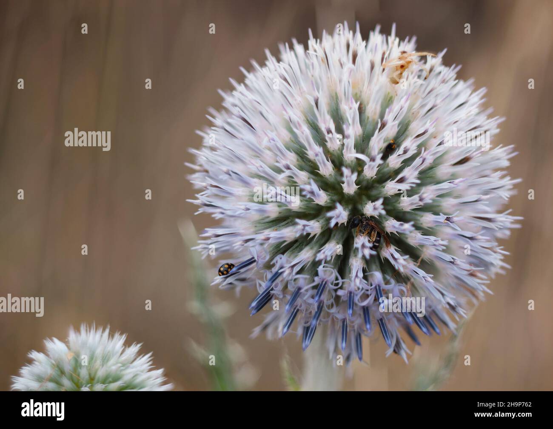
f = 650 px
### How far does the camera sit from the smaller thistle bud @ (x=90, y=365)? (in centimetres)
10.4 centimetres

